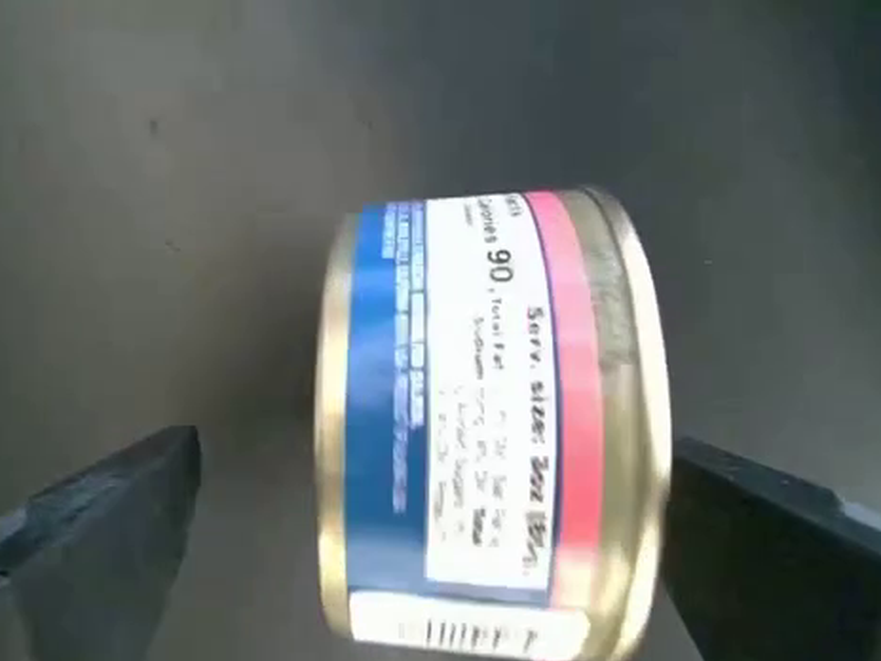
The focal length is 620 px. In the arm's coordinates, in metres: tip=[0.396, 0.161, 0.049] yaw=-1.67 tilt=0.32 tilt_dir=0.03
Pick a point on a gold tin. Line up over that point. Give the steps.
Gold tin: at (502, 428)
Spot straight below the gripper: (417, 446)
Offset right in the picture ~ 0.010 m
Offset up in the picture ~ 0.008 m
Picture right, in the arm's axes = (cos(yaw), sin(yaw)) = (cos(-1.67), sin(-1.67)) = (-0.099, -0.995)
Picture up, in the arm's axes = (-sin(yaw), cos(yaw)) = (0.995, -0.099)
Move = offset right * picture right + offset up * picture up = 0.010 * (-0.099, -0.995) + 0.008 * (0.995, -0.099) = (0.007, -0.011) m
Goal = tip + move = (0.396, 0.161) + (0.007, -0.011) = (0.403, 0.150) m
Length of the move = sqrt(0.007**2 + (-0.011)**2) = 0.013 m
Lined up to begin with (within 0.02 m)? 0.013 < 0.02, so yes
